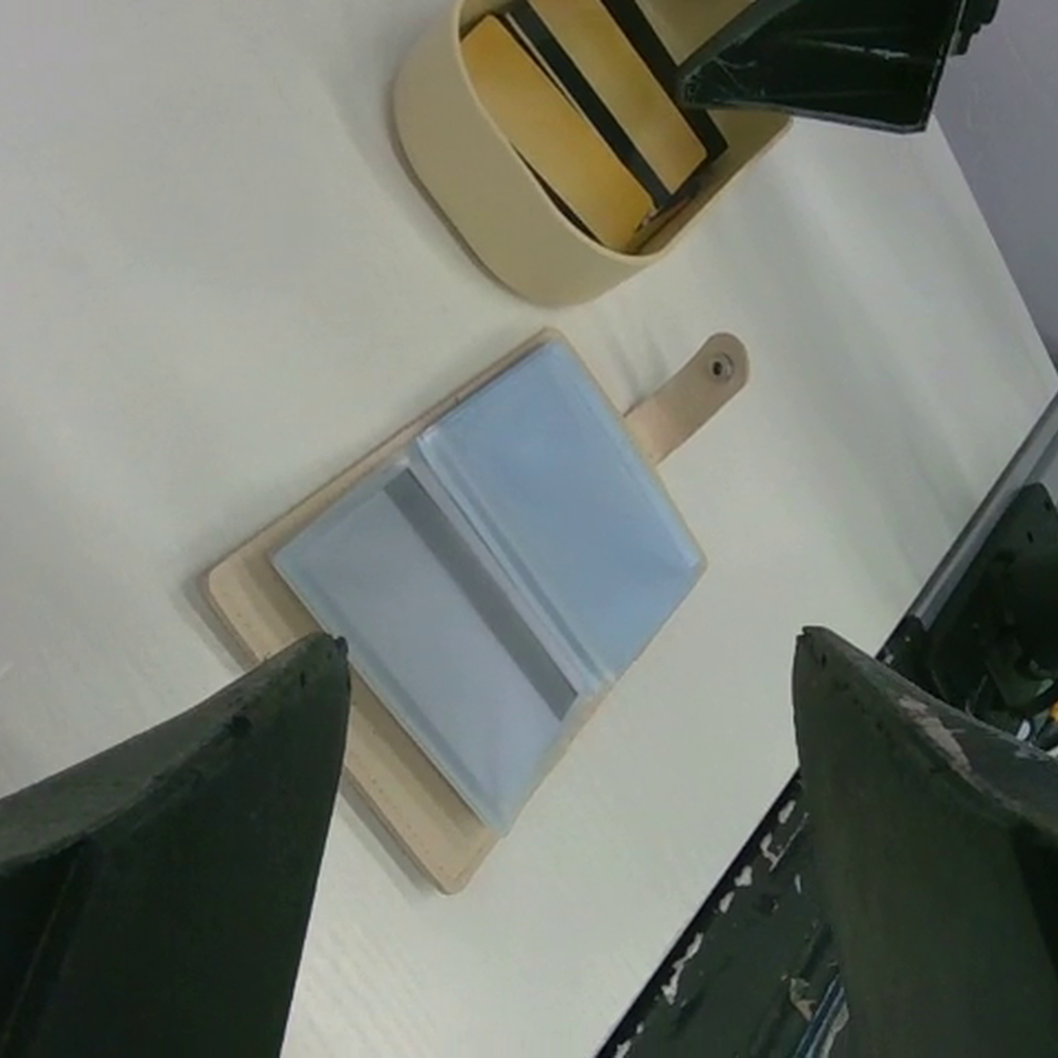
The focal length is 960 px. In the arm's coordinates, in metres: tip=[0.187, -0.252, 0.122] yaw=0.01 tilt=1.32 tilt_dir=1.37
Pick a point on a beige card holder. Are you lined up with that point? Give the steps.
Beige card holder: at (424, 814)
Going straight down, the gripper lands at: (275, 740)
Gap right in the picture ~ 0.040 m
Gap up in the picture ~ -0.016 m
Picture right, in the arm's axes = (cos(yaw), sin(yaw)) = (cos(0.01), sin(0.01)) = (1.000, 0.010)
Picture up, in the arm's axes = (-sin(yaw), cos(yaw)) = (-0.010, 1.000)
Move = gap right * picture right + gap up * picture up = 0.040 * (1.000, 0.010) + (-0.016) * (-0.010, 1.000) = (0.040, -0.016) m
Target = tip + move = (0.187, -0.252) + (0.040, -0.016) = (0.227, -0.268) m
Length of the move = sqrt(0.040**2 + (-0.016)**2) = 0.043 m
Lined up (within 0.02 m)? 0.043 >= 0.02, so no
